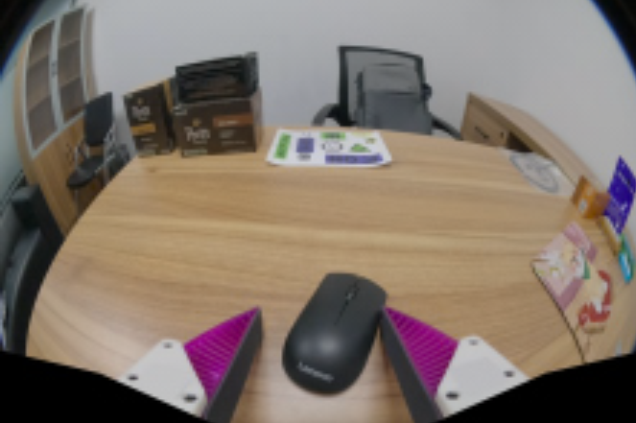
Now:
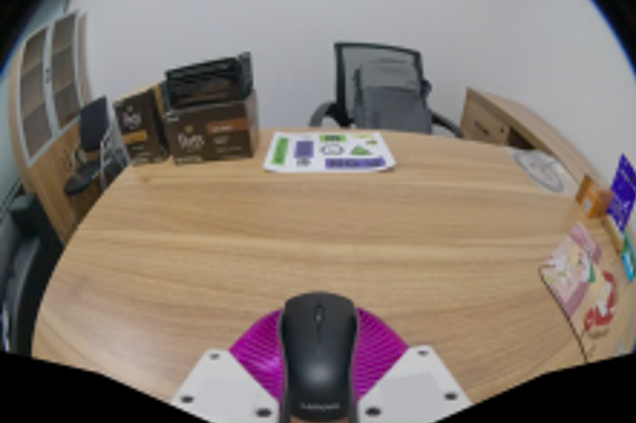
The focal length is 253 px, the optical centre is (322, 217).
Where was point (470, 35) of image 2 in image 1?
[473, 41]
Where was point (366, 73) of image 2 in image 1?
[369, 76]
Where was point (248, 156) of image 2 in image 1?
[252, 150]
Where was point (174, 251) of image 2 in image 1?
[178, 234]
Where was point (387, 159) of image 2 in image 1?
[384, 156]
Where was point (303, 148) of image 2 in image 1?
[304, 144]
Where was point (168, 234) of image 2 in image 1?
[173, 219]
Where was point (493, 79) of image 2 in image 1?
[495, 84]
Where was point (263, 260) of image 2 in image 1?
[263, 243]
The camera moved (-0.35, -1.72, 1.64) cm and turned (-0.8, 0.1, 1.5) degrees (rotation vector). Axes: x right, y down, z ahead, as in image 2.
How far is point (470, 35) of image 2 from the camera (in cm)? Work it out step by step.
Same point in image 1: (473, 41)
Lens distortion: too large to triangulate
Estimated depth ~ 105.3 cm
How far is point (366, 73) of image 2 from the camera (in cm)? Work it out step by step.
Same point in image 1: (369, 76)
Lens distortion: too large to triangulate
Estimated depth ~ 91.4 cm
